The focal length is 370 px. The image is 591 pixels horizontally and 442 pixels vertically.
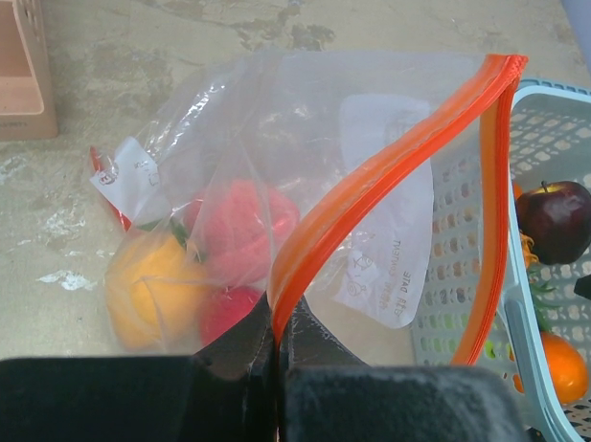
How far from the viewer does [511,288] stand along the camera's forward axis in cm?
25.7

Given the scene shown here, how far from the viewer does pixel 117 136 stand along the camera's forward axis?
352mm

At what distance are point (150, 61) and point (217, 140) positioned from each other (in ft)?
0.355

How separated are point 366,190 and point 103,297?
0.290 meters

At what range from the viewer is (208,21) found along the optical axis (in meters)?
0.418

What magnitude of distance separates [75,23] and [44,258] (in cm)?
23.3

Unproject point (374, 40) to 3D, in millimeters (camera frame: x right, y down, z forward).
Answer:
(104, -239, 492)

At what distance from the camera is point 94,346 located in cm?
30.2

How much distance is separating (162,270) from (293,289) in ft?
0.615

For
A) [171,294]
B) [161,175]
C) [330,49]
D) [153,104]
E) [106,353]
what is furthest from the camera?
[330,49]

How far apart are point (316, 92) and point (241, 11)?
0.425 feet

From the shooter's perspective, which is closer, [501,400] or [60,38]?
[501,400]

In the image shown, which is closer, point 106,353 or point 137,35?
point 106,353

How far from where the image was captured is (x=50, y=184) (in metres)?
0.323

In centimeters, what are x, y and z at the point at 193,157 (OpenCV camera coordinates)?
(-9.8, -6.1, 35.8)

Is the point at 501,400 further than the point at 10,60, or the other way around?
the point at 10,60

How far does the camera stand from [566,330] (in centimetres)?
38.3

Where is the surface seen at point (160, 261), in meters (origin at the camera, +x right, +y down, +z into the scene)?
(-0.096, 0.029, 0.266)

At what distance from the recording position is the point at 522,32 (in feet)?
1.996

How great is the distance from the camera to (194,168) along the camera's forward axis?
0.353m

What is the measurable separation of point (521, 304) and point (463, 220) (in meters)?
0.091

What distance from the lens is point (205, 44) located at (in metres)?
0.408

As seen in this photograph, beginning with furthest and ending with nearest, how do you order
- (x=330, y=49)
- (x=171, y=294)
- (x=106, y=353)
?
(x=330, y=49)
(x=106, y=353)
(x=171, y=294)
